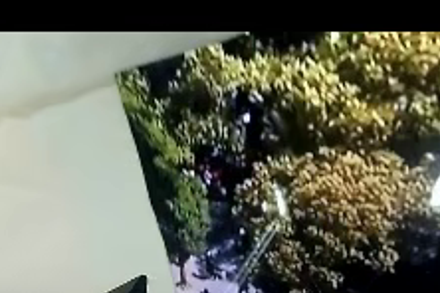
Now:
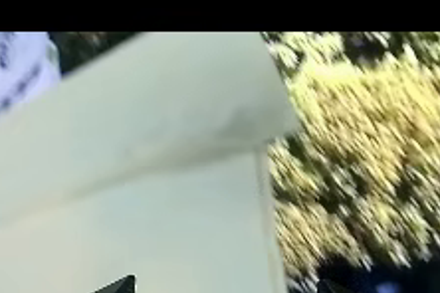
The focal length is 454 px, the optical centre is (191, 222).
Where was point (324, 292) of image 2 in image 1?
on the gripper
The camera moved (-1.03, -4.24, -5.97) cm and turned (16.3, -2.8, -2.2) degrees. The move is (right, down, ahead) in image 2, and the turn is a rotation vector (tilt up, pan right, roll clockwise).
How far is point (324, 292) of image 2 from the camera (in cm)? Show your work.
Match in image 1: it moves with the camera, so can't triangulate
Estimated depth ≈ 15.8 cm
